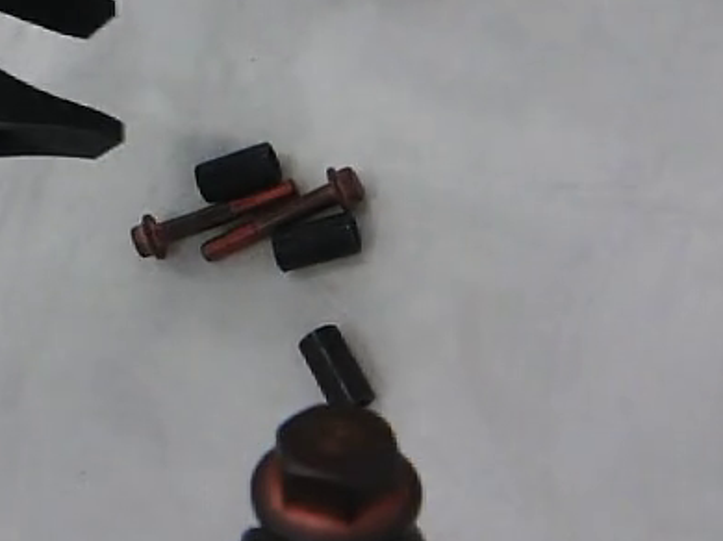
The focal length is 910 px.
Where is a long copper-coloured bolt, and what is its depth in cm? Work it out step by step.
Pixel: (343, 191)
Edge pixels: (207, 241), (359, 181)
Span in the image = √((359 − 207)² + (241 − 181)²) = 163 px
True span ≈ 6.9 cm
Depth = focal length × true span / span in the image = 910 × 6.9 / 163 = 38.5 cm
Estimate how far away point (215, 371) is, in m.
0.378
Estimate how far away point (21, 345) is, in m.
0.405
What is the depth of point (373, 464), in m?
0.095
